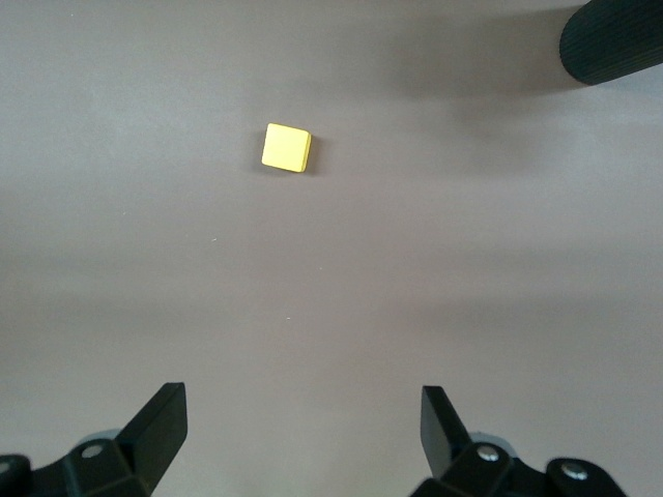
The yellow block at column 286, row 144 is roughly 53mm across.
